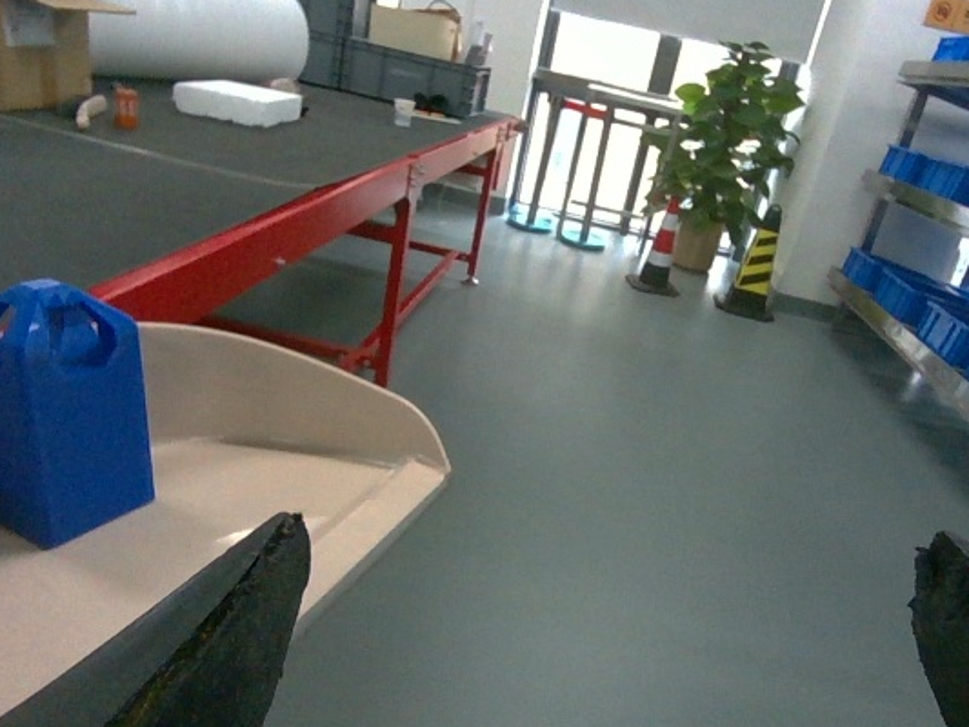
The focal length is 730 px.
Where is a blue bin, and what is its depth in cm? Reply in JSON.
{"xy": [46, 357], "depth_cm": 25.9}
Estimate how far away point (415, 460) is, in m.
0.351
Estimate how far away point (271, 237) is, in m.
1.251
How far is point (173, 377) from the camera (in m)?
0.346
